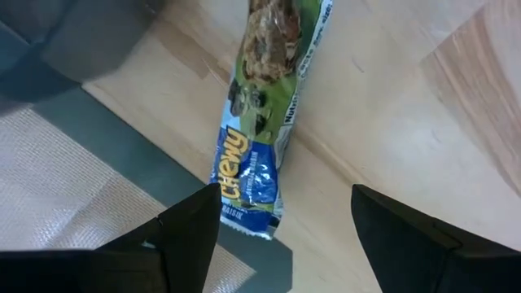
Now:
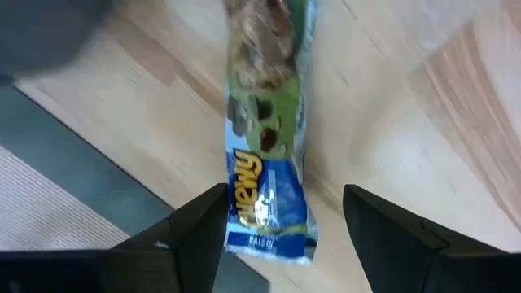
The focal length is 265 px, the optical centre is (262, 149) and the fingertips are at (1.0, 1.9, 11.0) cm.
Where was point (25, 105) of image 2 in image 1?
[86, 101]
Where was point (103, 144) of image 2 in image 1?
[141, 125]
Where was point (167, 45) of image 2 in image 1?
[200, 41]
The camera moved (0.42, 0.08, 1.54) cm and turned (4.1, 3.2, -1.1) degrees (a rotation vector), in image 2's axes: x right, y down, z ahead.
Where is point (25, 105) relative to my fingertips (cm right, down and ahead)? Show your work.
In image 1: (86, 101)
Lens distortion: small
Corrected for the turn = (86, 101) rotated by (-4.1, -3.2, 1.1) degrees = (67, 115)
Parallax in x = 67 − 25 = 42 px
Pixels from centre = 67 − 262 = -195 px
Depth = (focal length × move right − pixels from centre × move ahead) / parallax = (265 × 0.42 − (-195) × 1.54) / 42 = (111.3 − (-300.3)) / 42 = 411.6 / 42 = 9.8 cm
Right of the camera = (x − centre x) × depth / focal length = (25 − 262) × 9.8 / 265 = -8.8 cm
Down from the camera = (y − centre y) × depth / focal length = (105 − 149) × 9.8 / 265 = -1.6 cm
Offset = (right, down, depth) − fingertips = (-8.8, -1.6, 9.8) − (1.0, 1.9, 11.0) = (-9.8, -3.5, -1.2) cm
Between the fingers? no
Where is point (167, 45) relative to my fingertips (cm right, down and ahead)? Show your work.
In image 1: (200, 41)
Lens distortion: small
Corrected for the turn = (200, 41) rotated by (-4.1, -3.2, 1.1) degrees = (188, 60)
Parallax in x = 188 − 167 = 21 px
Pixels from centre = 188 − 262 = -74 px
Depth = (focal length × move right − pixels from centre × move ahead) / parallax = (265 × 0.42 − (-74) × 1.54) / 21 = (111.3 − (-113.96)) / 21 = 225.26 / 21 = 10.7 cm
Right of the camera = (x − centre x) × depth / focal length = (167 − 262) × 10.7 / 265 = -3.8 cm
Down from the camera = (y − centre y) × depth / focal length = (45 − 149) × 10.7 / 265 = -4.2 cm
Offset = (right, down, depth) − fingertips = (-3.8, -4.2, 10.7) − (1.0, 1.9, 11.0) = (-4.8, -6.1, -0.3) cm
Between the fingers? no
